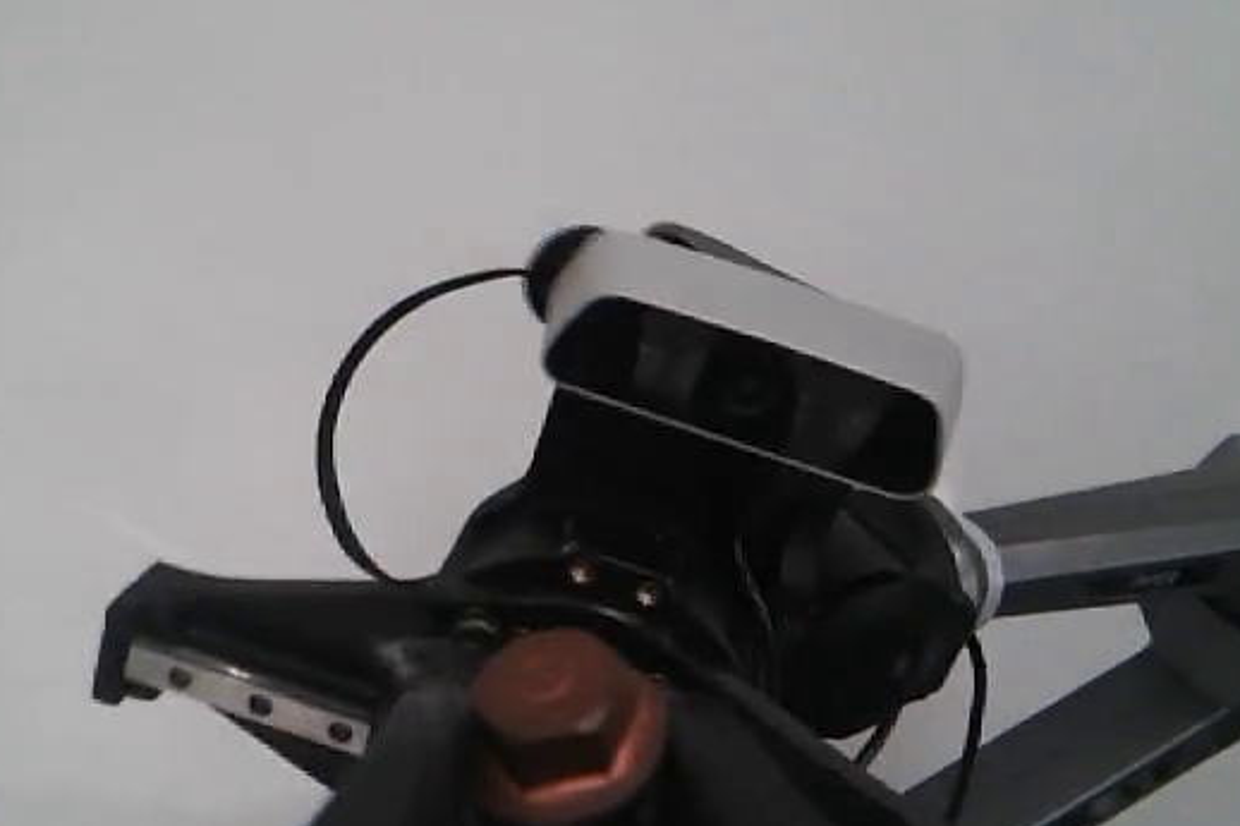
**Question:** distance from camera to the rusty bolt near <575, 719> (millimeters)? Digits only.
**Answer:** 101

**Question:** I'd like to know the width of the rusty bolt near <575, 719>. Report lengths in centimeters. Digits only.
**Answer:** 1.6

